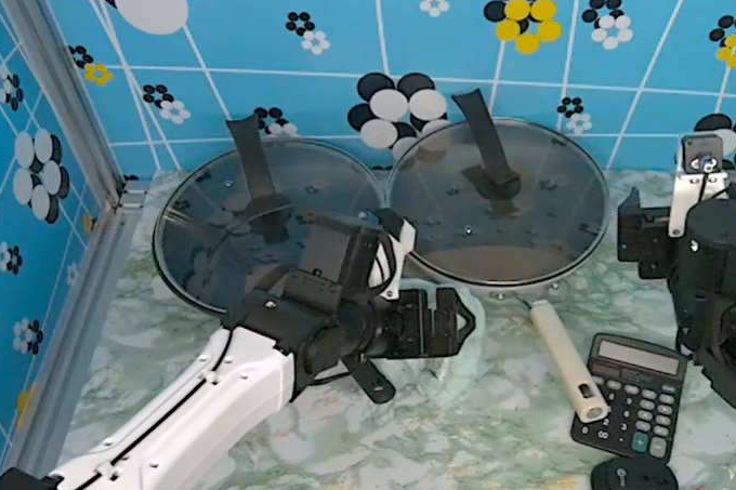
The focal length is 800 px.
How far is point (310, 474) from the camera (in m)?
0.941
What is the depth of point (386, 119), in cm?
118.8
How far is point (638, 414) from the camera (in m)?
0.959
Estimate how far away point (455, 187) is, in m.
1.214
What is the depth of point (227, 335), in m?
0.586
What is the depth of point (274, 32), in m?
1.072
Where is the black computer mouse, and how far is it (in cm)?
(616, 485), 89.5 cm
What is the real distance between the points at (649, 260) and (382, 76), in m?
0.541
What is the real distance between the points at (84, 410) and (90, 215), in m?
0.363
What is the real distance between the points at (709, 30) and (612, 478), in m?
0.606
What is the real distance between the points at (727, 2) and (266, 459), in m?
0.814
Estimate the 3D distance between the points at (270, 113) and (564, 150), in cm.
43.7
